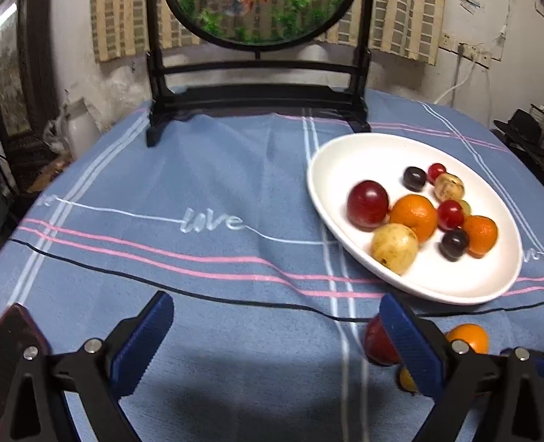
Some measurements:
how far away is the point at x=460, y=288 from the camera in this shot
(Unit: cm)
17.4cm.
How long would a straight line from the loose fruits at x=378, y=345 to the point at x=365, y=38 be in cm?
41.7cm.
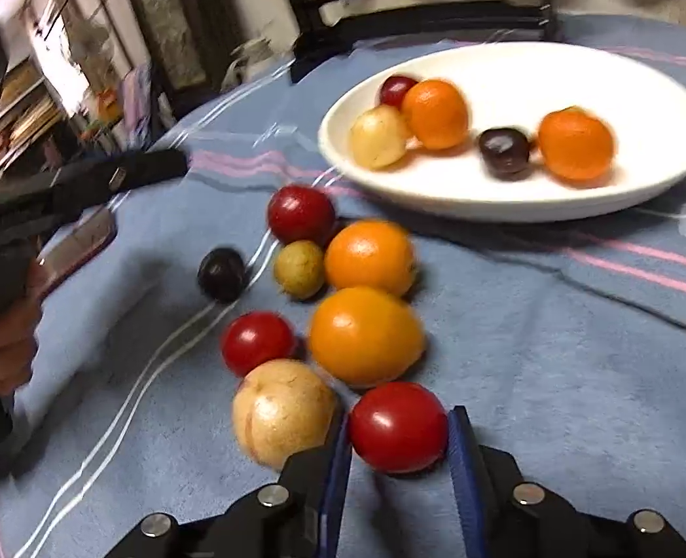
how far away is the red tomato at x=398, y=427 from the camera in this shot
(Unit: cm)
10.8cm.
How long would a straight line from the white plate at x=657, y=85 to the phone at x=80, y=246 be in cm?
54.2cm.
